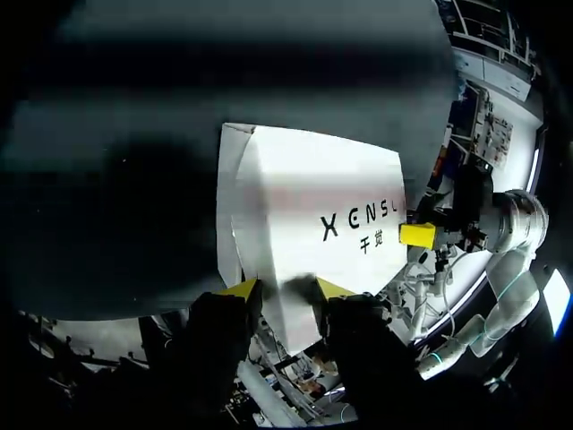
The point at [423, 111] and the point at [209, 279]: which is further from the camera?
The point at [423, 111].
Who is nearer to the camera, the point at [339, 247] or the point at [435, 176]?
The point at [339, 247].
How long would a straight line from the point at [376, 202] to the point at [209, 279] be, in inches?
7.2 inches.
